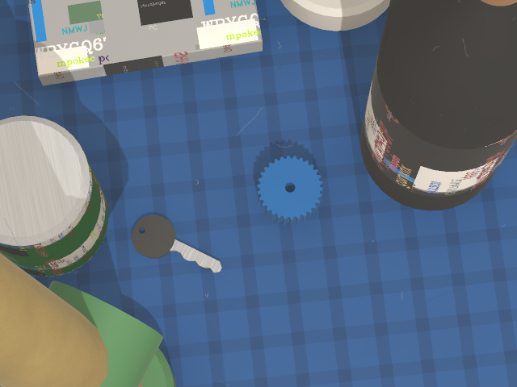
Depth to the key located at [166, 242], please.
[A] 19.8 cm
[B] 94.6 cm
[C] 43.3 cm
-> B
Which is the far one, the spot at pixel [87, 280] or the spot at pixel [448, 15]?
[A] the spot at pixel [87, 280]
[B] the spot at pixel [448, 15]
-> A
Depth estimate for the gear located at [294, 181], please.
[A] 93.9 cm
[B] 58.2 cm
-> A
camera to the can located at [48, 198] distance pls
[A] 84.3 cm
[B] 146.9 cm
-> A
How far back from the lens is the spot at pixel [292, 169]?
[A] 147.1 cm
[B] 94.0 cm
[C] 60.1 cm
-> B
Which one's further back, the spot at pixel [323, 244] or the spot at pixel [406, 38]?
[A] the spot at pixel [323, 244]
[B] the spot at pixel [406, 38]
-> A
dist the spot at pixel [323, 244] to the gear located at [294, 181]?
[A] 2.6 cm
[B] 4.4 cm
-> B
